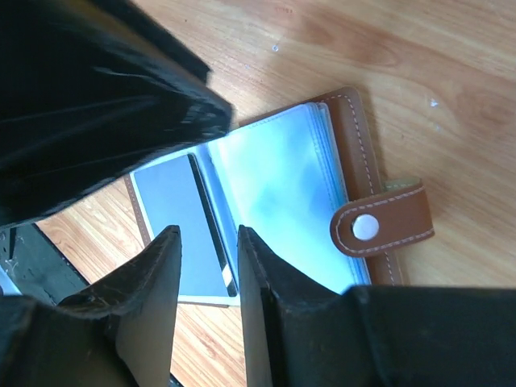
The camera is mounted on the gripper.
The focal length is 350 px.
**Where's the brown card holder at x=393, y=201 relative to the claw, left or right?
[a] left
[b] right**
[b]

